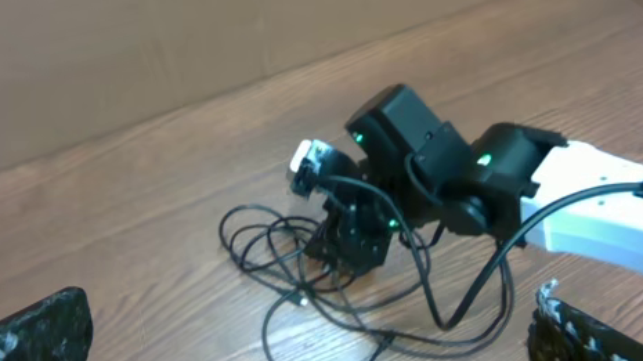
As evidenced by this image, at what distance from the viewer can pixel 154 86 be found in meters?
0.65

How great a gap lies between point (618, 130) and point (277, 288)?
0.60 meters

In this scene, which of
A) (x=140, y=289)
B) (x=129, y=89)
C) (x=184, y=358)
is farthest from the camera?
(x=129, y=89)

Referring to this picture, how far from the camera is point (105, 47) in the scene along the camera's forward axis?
562mm

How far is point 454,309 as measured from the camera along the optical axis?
0.58 meters

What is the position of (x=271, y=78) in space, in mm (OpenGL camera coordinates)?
(-84, 173, -749)

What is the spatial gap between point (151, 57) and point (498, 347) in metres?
0.59

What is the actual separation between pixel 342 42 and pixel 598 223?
576mm

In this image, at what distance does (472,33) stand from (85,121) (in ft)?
2.21

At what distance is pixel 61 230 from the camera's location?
607 millimetres

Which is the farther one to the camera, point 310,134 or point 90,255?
point 310,134

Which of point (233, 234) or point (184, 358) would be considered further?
point (233, 234)

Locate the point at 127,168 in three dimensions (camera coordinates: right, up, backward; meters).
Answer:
(-0.285, 0.019, -0.657)

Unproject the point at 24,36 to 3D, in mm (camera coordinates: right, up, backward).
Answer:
(-343, 166, -502)

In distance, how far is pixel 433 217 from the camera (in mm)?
381

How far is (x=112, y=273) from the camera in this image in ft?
1.91

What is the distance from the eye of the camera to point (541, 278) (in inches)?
23.67

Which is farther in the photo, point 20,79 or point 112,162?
point 112,162

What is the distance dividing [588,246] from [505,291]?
1.078 feet

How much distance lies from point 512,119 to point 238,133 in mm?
441

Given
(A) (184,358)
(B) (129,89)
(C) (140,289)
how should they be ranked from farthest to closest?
(B) (129,89), (C) (140,289), (A) (184,358)

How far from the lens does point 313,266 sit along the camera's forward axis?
59.8 centimetres

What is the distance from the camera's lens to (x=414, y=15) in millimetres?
797
